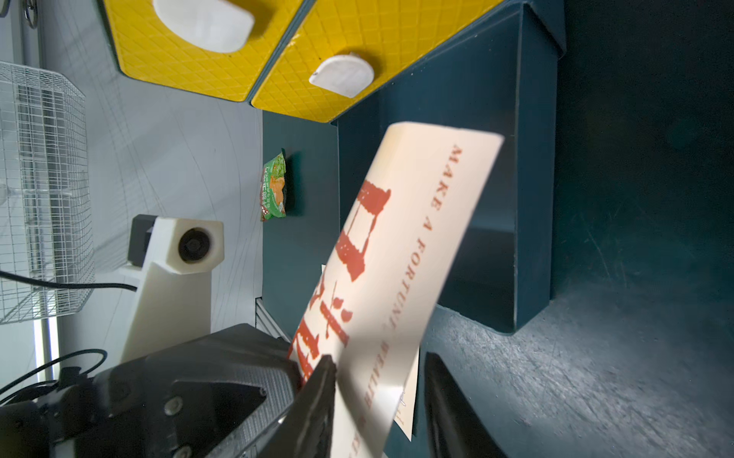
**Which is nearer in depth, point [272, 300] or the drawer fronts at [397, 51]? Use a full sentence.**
Comparing point [272, 300] and the drawer fronts at [397, 51], the smaller distance from the camera belongs to the drawer fronts at [397, 51].

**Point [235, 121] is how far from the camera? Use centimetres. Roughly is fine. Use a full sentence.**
In camera coordinates, point [235, 121] has a depth of 67 cm.

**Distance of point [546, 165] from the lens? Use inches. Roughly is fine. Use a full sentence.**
Point [546, 165] has a depth from the camera of 6 in.

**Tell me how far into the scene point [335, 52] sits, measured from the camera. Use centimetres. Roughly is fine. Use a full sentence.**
The estimated depth of point [335, 52] from the camera is 16 cm.

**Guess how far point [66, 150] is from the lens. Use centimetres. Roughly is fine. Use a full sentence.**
The estimated depth of point [66, 150] from the camera is 49 cm.

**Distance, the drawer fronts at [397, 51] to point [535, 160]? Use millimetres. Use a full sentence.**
The distance of the drawer fronts at [397, 51] from point [535, 160] is about 103 mm.

